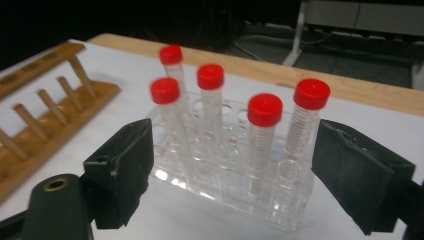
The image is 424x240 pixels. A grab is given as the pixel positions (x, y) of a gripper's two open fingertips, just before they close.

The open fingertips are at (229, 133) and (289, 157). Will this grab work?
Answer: Yes

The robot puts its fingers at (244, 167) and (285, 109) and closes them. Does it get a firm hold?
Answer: No

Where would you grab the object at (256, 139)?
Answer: [[234, 142], [290, 138]]

